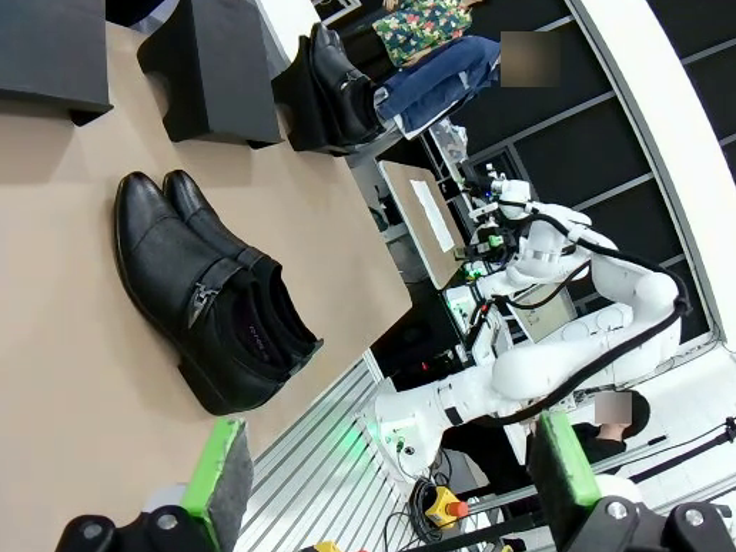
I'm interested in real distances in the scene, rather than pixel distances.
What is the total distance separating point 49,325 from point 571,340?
0.941 meters

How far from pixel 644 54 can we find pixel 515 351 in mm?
3890

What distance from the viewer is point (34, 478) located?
30.1 cm

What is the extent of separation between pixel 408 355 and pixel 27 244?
1.875 metres

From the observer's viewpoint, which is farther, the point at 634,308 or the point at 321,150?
the point at 321,150

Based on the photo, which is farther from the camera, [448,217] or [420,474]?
[448,217]

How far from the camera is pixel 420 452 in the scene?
3.608 ft

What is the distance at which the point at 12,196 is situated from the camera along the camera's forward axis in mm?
379

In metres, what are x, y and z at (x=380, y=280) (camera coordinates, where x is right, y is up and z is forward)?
(0.027, -0.009, 1.146)

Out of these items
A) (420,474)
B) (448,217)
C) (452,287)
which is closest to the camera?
(420,474)

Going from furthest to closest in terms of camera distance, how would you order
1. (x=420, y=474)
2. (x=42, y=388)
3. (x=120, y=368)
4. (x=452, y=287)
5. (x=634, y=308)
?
(x=452, y=287)
(x=420, y=474)
(x=634, y=308)
(x=120, y=368)
(x=42, y=388)

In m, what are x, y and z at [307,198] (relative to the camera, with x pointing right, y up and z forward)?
(-0.116, 0.147, 0.979)

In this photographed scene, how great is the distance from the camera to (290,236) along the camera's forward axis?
84.9 centimetres

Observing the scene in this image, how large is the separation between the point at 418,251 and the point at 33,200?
172.0 centimetres

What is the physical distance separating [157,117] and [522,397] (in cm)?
83.9

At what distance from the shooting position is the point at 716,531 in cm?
8.3

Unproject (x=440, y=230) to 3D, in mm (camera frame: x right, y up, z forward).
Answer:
(354, 226, 2530)

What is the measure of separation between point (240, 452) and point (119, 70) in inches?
24.45

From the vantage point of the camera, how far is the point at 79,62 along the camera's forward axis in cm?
41.5

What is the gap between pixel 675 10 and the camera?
11.388 ft

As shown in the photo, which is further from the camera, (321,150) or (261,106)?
(321,150)

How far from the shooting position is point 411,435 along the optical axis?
108.7cm

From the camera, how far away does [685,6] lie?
342.6 cm
